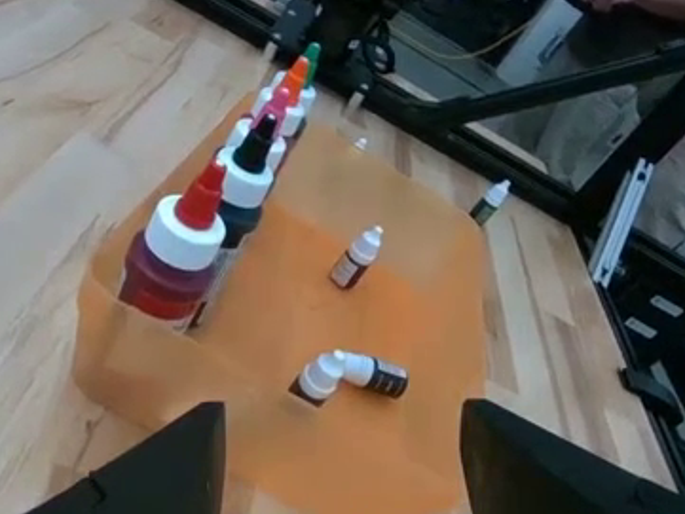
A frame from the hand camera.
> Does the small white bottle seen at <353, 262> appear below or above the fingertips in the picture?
The small white bottle seen at <353, 262> appears above the fingertips in the picture.
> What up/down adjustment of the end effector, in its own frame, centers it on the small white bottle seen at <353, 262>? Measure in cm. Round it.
Shift 5 centimeters down.
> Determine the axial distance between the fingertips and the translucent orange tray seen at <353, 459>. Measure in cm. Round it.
12 centimeters.
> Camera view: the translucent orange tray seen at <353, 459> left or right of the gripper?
Right.
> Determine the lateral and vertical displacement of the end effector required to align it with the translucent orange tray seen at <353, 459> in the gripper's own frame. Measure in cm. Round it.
Right 1 centimeter / down 8 centimeters.
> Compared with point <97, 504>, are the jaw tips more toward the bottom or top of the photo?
The jaw tips are closer to the top edge than point <97, 504>.
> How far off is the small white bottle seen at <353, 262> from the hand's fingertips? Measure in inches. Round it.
12 inches.
